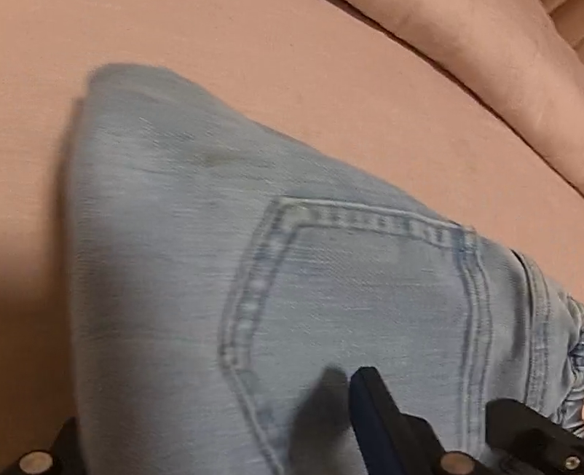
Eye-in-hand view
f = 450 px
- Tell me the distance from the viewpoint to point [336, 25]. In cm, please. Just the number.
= 29.6
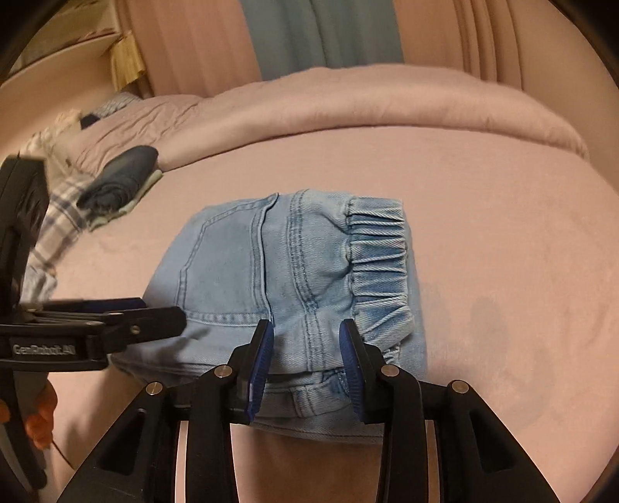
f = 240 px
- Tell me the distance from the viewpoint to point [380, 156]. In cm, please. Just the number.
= 34.4
